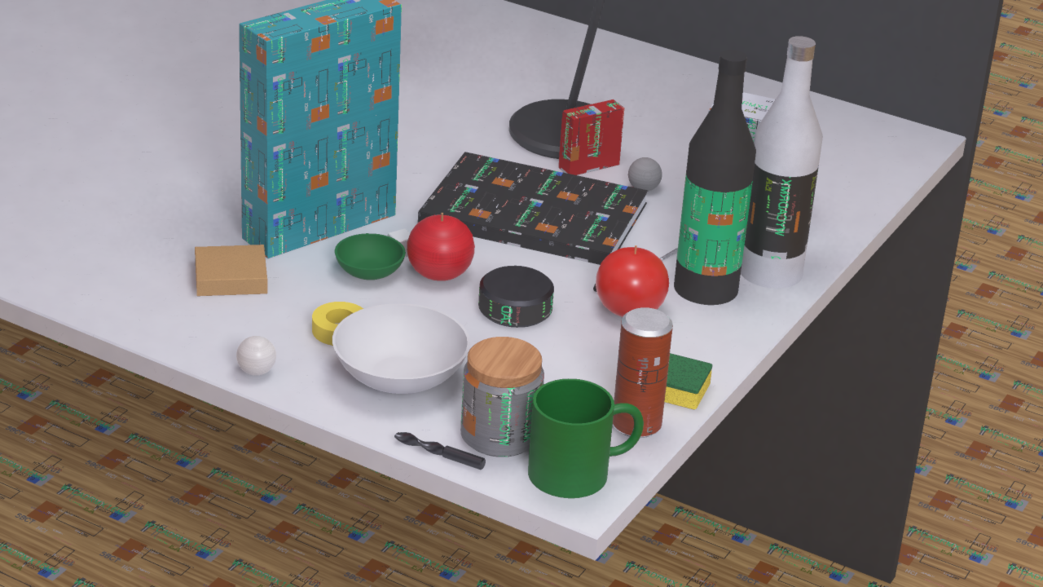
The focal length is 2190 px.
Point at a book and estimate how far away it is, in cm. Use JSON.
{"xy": [537, 207], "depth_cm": 266.8}
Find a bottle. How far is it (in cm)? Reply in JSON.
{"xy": [717, 194], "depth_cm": 245.7}
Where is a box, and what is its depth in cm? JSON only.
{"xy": [231, 270], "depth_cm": 250.0}
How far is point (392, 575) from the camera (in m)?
3.28
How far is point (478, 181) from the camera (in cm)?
271.5
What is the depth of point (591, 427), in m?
2.17
